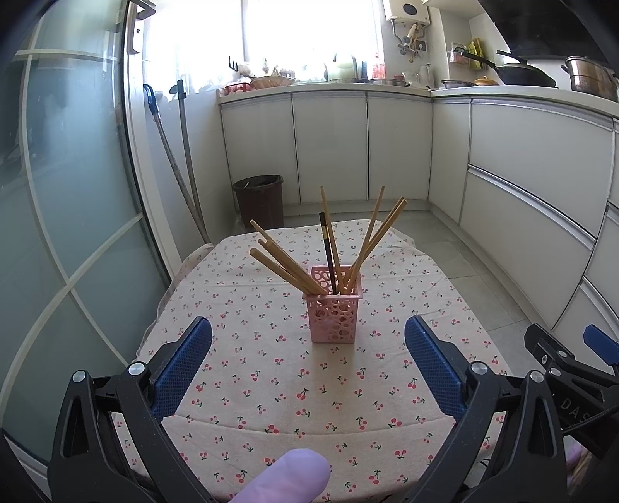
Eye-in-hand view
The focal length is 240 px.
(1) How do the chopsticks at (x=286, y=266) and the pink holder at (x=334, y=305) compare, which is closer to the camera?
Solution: Looks like the chopsticks.
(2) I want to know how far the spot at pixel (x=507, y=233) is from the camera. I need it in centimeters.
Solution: Estimated at 68.5 centimeters.
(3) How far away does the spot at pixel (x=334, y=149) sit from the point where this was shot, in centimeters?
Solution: 124.1 centimeters.
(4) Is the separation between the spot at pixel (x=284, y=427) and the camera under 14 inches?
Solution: Yes.
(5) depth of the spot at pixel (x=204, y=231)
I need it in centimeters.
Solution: Somewhere near 72.3 centimeters.
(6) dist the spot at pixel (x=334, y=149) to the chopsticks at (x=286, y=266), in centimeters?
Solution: The distance is about 116.1 centimeters.
